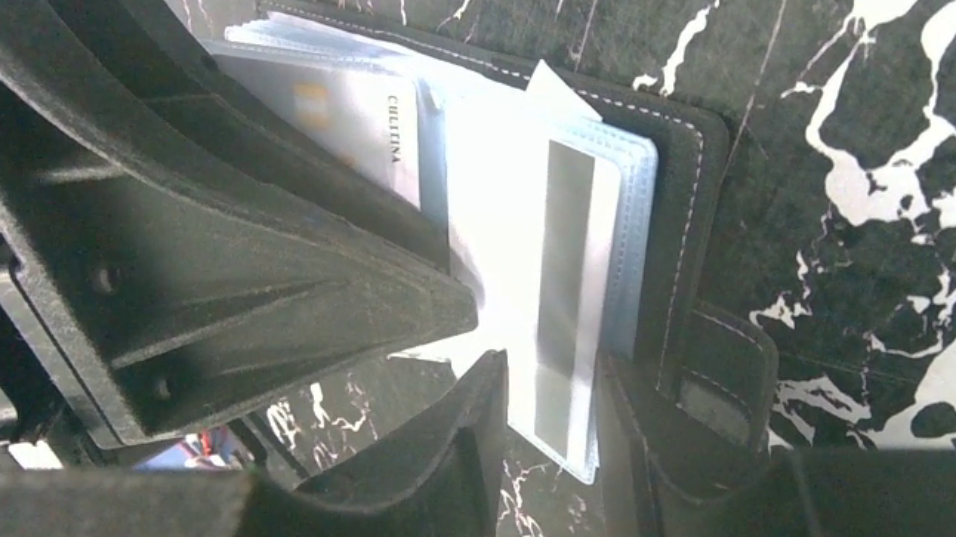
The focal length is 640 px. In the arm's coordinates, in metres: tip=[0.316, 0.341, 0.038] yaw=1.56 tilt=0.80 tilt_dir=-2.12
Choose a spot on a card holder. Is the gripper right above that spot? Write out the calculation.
Card holder: at (703, 354)
Where the gripper would land: (570, 347)
Error right in the picture ≈ 0.029 m
Error up in the picture ≈ 0.004 m
Picture right, in the arm's axes = (cos(yaw), sin(yaw)) = (cos(1.56), sin(1.56)) = (0.011, 1.000)
Picture up, in the arm's axes = (-sin(yaw), cos(yaw)) = (-1.000, 0.011)
Move = error right · picture right + error up · picture up = 0.029 · (0.011, 1.000) + 0.004 · (-1.000, 0.011) = (-0.004, 0.029) m
New position = tip + move = (0.316, 0.341) + (-0.004, 0.029) = (0.312, 0.370) m
Length of the move = √((-0.004)² + 0.029²) = 0.029 m
Lined up (within 0.02 m)? 0.029 ≥ 0.02, so no
